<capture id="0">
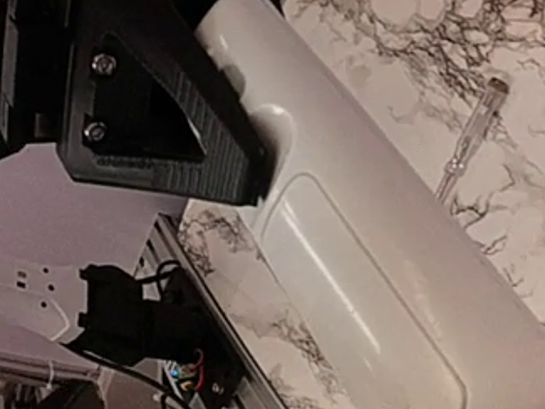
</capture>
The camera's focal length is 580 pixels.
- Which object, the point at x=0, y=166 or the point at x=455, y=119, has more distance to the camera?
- The point at x=0, y=166
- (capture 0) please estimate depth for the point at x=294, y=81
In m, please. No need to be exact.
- 0.13 m
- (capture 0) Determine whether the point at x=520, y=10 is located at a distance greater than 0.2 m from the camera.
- Yes
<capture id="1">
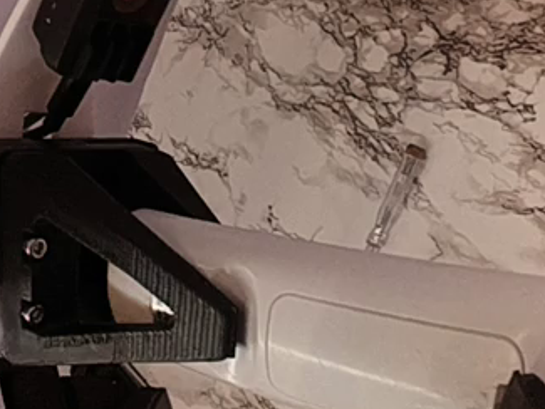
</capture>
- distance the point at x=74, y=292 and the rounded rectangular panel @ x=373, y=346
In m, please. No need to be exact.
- 0.09 m
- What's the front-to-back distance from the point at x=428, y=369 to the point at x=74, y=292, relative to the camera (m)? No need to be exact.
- 0.05 m
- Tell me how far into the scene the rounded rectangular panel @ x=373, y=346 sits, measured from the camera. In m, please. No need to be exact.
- 0.12 m
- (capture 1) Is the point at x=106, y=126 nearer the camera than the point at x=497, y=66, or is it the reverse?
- The point at x=497, y=66
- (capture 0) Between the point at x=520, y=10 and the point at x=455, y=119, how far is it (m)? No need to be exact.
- 0.09 m
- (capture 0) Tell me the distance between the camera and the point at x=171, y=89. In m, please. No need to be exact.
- 0.14 m
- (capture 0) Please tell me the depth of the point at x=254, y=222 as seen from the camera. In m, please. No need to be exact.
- 0.14 m
